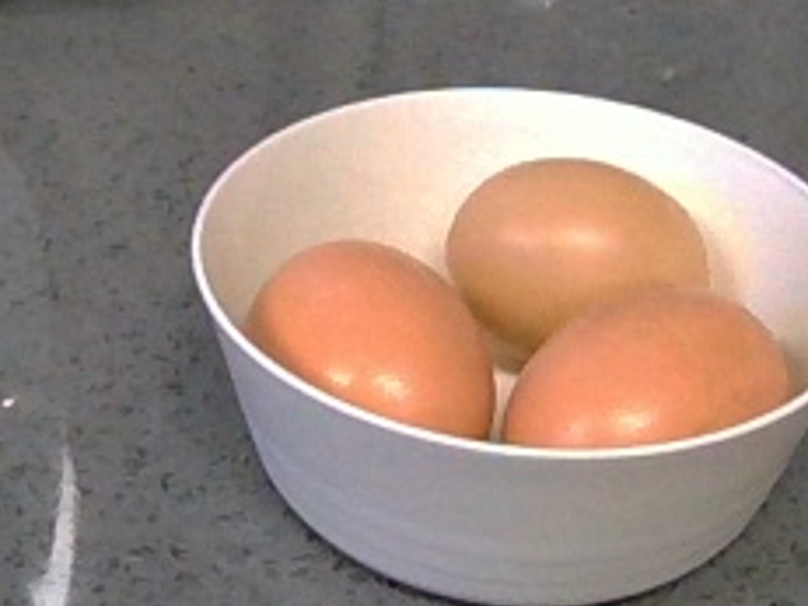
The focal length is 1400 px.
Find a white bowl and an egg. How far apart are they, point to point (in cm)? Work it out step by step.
White bowl: at (470, 520), depth: about 21.7 cm
Egg: at (355, 317), depth: about 23.9 cm
Offset across the image: about 3.5 cm
Depth offset = 23.9 - 21.7 = 2.2 cm
Distance = sqrt(offset across the image^2 + depth offset^2) = sqrt(3.5^2 + 2.2^2) = 4.1 cm
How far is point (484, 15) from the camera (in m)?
0.463
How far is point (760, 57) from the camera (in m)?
0.441
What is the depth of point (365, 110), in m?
0.291
